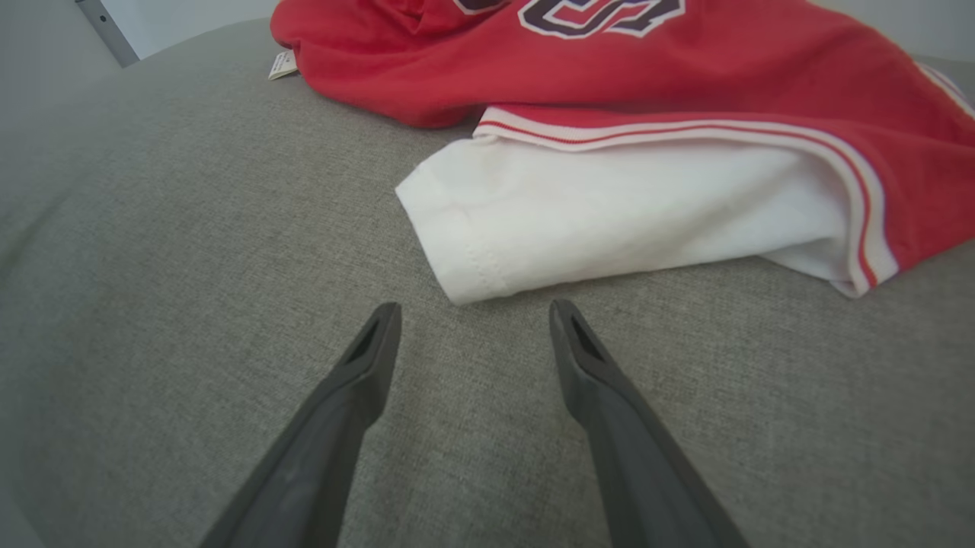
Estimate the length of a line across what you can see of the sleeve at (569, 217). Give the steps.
Actual span ~ 13.8 cm
Opposite edges: (410, 221), (850, 212)
Span in the image = sqrt((850 - 410)**2 + (221 - 212)**2) = 440 px
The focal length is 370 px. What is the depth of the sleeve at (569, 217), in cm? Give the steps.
Depth = focal length * actual span / span in the image = 370 * 13.8 / 440 = 11.6 cm
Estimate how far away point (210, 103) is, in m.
0.24
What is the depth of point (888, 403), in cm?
9.1
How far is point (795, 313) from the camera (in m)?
0.11
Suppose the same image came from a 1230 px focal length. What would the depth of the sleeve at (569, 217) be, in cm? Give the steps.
Depth = focal length * actual span / span in the image = 1230 * 13.8 / 440 = 38.6 cm
